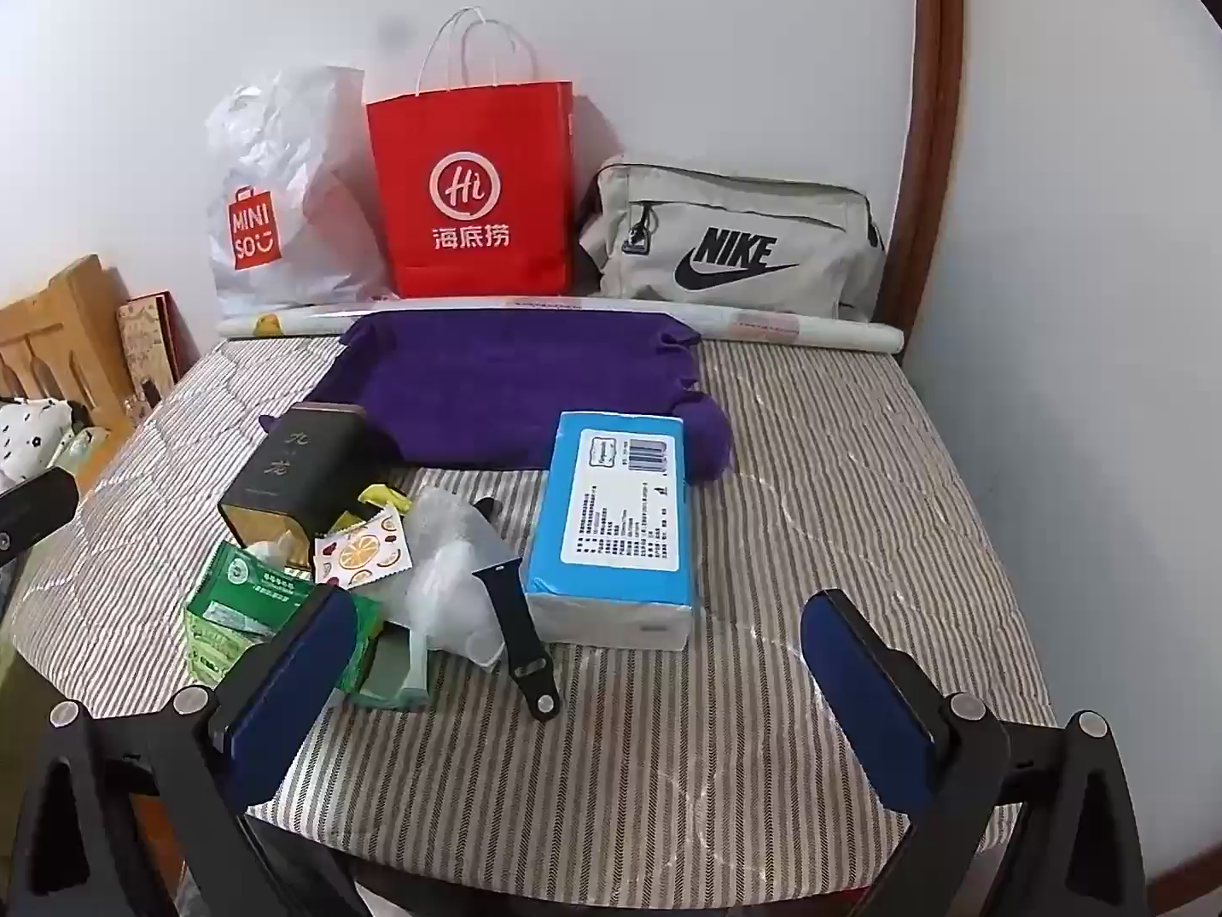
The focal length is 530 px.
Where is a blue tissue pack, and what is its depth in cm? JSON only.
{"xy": [609, 569], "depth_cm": 27.3}
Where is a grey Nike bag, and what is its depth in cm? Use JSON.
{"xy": [666, 230], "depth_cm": 55.4}
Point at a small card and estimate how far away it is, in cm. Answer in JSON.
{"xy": [372, 550], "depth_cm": 29.6}
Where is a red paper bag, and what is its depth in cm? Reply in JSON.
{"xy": [476, 164], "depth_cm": 53.1}
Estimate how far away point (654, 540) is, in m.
0.288
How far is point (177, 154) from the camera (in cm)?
58.7
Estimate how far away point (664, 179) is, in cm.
54.3
